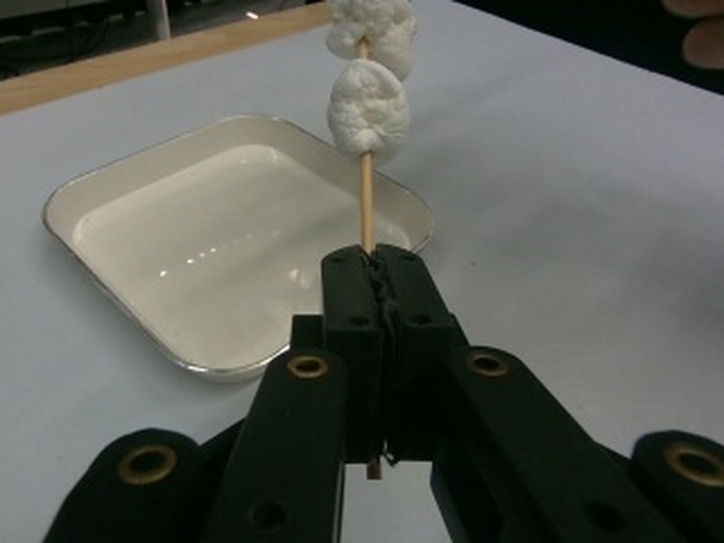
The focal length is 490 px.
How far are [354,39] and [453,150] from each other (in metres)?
0.223

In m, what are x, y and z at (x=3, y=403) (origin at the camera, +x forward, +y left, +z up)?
(0.173, 0.135, -0.050)

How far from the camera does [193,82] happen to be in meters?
0.363

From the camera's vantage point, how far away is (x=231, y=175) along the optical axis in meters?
0.285

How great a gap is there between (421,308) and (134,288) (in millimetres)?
176

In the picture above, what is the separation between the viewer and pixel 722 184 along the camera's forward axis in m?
0.344

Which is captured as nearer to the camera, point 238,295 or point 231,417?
point 231,417

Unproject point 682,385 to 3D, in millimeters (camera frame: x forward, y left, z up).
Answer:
(222, -137, -49)

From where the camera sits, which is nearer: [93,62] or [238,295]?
[238,295]

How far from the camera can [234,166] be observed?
0.291 meters

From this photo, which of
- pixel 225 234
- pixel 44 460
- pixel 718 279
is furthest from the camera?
pixel 718 279

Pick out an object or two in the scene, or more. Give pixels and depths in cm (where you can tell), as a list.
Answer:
- white tray [182,238]: 24.4 cm
- wooden skewer [365,204]

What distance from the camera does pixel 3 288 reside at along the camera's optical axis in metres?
0.209

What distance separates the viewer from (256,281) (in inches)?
9.05

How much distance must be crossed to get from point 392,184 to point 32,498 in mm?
209

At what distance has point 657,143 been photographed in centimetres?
37.4

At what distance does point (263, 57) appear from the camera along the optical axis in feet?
1.337

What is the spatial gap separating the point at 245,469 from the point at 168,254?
202 millimetres
